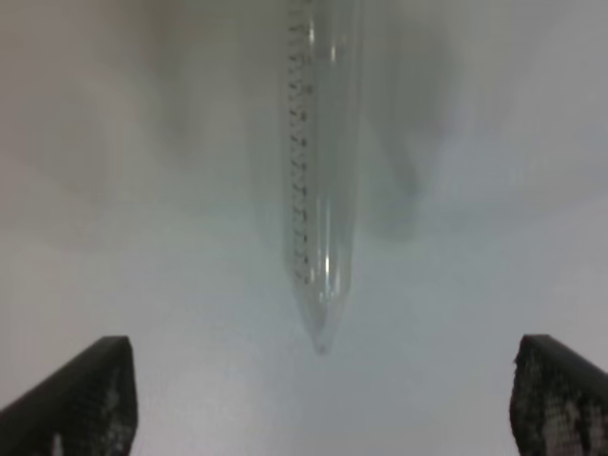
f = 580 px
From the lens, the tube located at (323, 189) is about 158 mm away.
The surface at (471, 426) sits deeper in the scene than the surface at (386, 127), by 35 mm.
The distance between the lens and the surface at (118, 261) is 164 mm.
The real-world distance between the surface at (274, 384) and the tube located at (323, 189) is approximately 65 mm.
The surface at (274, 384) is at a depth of 180 mm.
